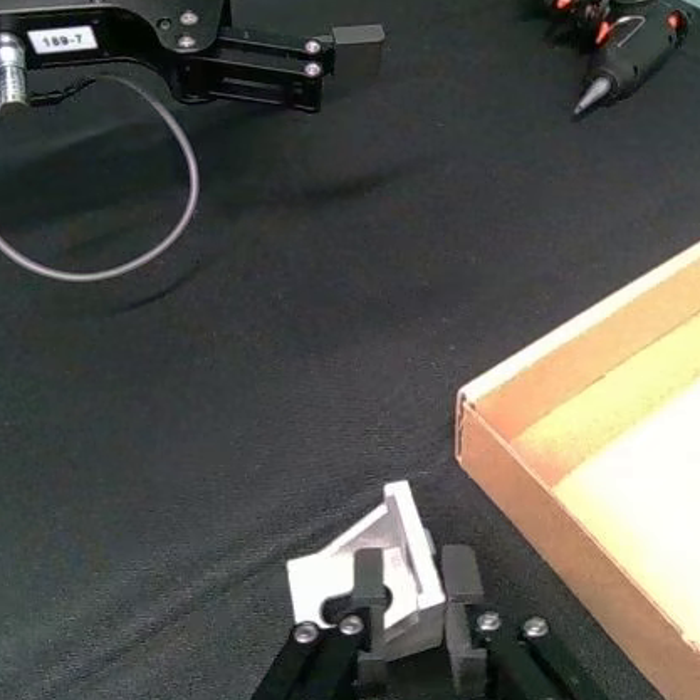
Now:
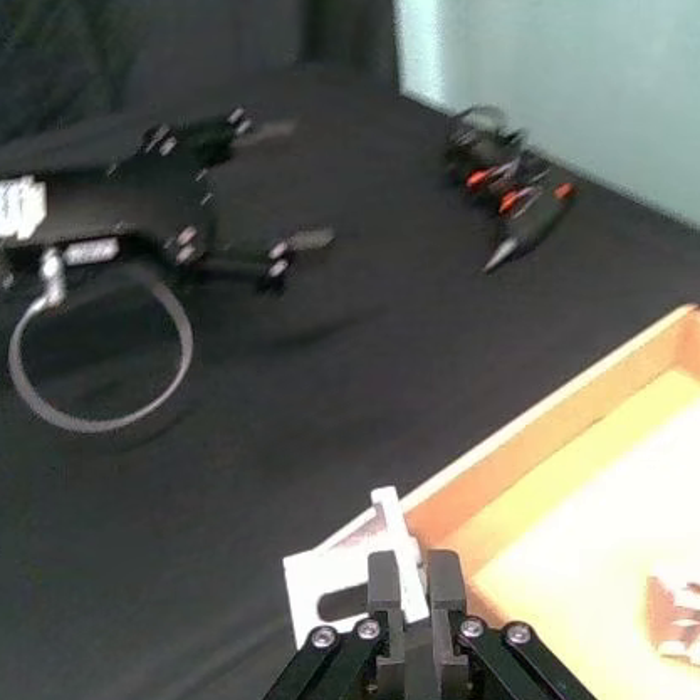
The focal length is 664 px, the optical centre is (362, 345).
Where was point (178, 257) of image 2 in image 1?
[180, 44]
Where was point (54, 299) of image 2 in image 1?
[13, 98]
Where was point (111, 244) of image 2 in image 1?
[90, 30]
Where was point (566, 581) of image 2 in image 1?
[676, 501]
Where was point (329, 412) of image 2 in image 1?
[372, 276]
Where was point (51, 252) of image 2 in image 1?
[6, 29]
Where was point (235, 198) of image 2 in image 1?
[265, 28]
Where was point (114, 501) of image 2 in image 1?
[103, 370]
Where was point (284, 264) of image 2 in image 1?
[320, 67]
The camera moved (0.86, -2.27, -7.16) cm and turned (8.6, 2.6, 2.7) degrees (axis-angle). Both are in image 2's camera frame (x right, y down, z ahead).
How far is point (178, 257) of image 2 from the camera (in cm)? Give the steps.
Same point in image 1: (180, 44)
Lens distortion: small
Without the rotation = (180, 44) rotated by (-8.6, -2.6, -2.7) degrees = (147, 163)
Shift in y = 163 - 257 = -94 px
Pixels from centre = 163 - 345 = -182 px
Depth = (focal length * move down - pixels from centre * move ahead) / shift = (664 * (-2.27) - (-182) * (-7.16)) / (-94) = (-1507.28 - 1303.12) / (-94) = -2810.4 / (-94) = 29.9 cm
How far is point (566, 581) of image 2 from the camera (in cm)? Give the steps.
Same point in image 1: (676, 501)
Lens distortion: small
Without the rotation = (676, 501) rotated by (-8.6, -2.6, -2.7) degrees = (663, 591)
Shift in x = 663 - 566 = 97 px
Pixels from centre = 663 - 362 = 301 px
Depth = (focal length * move right - pixels from centre * move ahead) / shift = (664 * 0.86 - 301 * (-7.16)) / 97 = (571.04 - (-2155.16)) / 97 = 2726.2 / 97 = 28.1 cm
